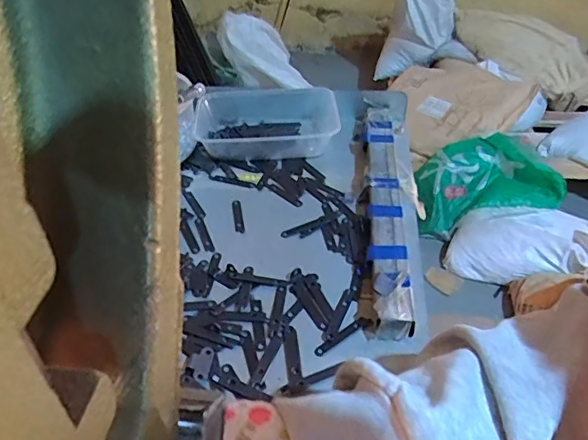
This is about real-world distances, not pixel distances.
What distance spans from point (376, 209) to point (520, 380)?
0.240 meters

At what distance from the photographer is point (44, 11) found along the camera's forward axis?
0.113m

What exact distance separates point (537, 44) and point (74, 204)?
2.333 meters

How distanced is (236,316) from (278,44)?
1730 millimetres

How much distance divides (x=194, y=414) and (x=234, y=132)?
0.520 metres

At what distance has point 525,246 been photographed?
1537mm

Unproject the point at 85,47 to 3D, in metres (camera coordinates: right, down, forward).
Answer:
(-0.046, -0.038, 0.116)

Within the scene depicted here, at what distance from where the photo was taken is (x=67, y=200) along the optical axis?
122 mm

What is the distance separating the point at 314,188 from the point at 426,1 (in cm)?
191.4

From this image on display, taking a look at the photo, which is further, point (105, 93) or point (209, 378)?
point (209, 378)

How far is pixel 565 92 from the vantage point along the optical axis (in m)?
2.033

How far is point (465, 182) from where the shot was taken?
1.772 m

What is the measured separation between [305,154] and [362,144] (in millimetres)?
67

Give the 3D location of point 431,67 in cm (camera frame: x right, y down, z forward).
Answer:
(58.6, -65.0, 224.3)

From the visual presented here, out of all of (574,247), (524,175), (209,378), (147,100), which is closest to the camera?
(147,100)

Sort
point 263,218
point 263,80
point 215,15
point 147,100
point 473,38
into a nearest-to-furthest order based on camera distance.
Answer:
point 147,100
point 263,218
point 263,80
point 473,38
point 215,15

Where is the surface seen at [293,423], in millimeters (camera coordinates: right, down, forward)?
(0, 99, 257)

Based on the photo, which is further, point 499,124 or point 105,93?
point 499,124

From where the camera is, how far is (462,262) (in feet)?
5.104

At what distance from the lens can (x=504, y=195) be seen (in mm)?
1710

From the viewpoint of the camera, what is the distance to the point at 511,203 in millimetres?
1664

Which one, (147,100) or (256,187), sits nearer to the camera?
(147,100)

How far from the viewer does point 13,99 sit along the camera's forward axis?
113mm
